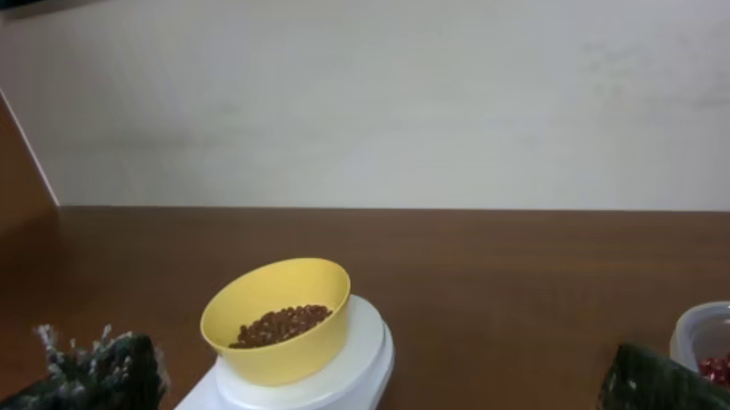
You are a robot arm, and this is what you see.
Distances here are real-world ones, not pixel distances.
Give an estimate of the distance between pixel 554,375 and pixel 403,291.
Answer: approx 183 millimetres
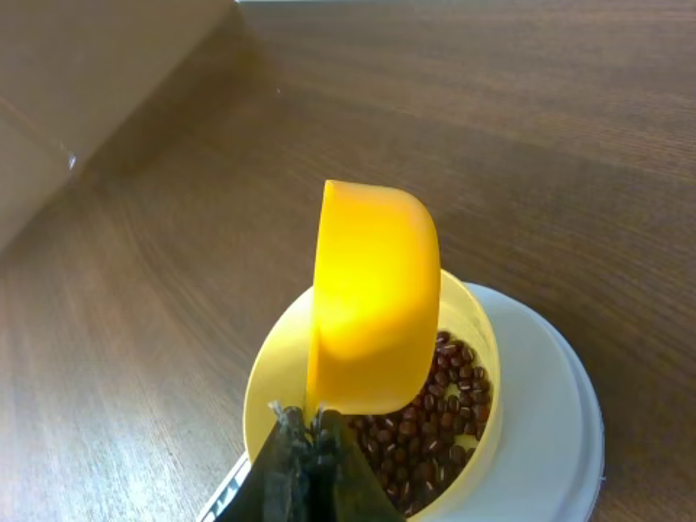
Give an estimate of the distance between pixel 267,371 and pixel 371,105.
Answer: approx 315 millimetres
